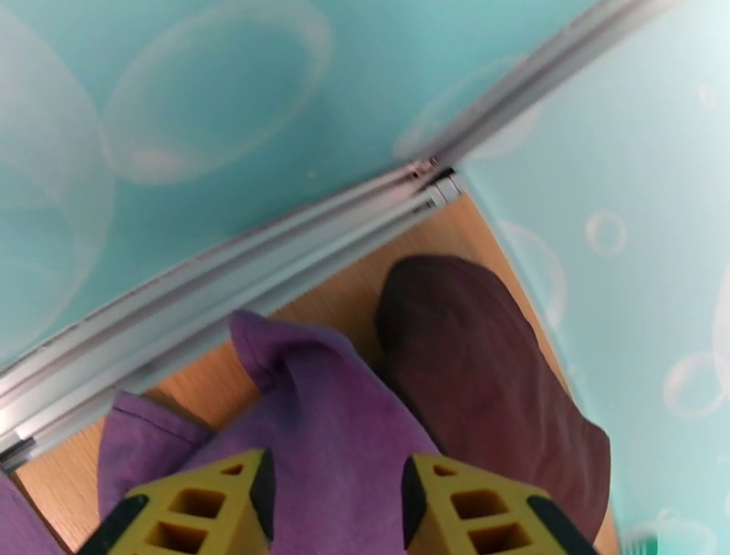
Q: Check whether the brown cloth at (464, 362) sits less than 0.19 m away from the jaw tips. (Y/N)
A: Y.
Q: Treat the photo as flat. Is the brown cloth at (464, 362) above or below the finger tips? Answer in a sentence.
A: In the photo, the brown cloth at (464, 362) is above the finger tips.
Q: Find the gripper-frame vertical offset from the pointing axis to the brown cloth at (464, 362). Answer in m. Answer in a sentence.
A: Go 0.051 m down.
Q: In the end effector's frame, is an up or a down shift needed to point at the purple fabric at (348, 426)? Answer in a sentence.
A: Go down.
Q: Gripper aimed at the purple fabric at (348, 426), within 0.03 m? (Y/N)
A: N.
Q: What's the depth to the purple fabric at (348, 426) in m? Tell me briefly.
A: 0.172 m, roughly.
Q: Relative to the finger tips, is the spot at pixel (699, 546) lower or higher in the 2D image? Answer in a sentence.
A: The spot at pixel (699, 546) is lower in the 2D image.
